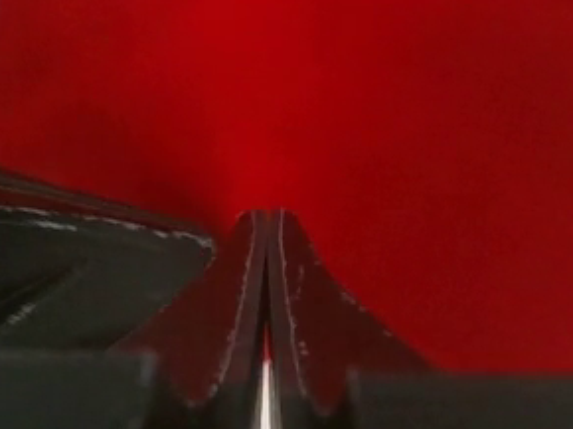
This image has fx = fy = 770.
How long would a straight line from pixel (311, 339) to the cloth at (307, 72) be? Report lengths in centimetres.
roughly 13.7 centimeters
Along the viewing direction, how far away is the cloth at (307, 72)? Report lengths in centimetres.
roughly 21.2 centimeters
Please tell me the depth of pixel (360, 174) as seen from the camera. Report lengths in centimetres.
roughly 20.7 centimeters
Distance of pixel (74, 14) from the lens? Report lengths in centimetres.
roughly 22.7 centimeters
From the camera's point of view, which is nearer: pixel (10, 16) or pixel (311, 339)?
pixel (311, 339)
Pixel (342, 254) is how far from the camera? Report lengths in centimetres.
roughly 20.5 centimeters
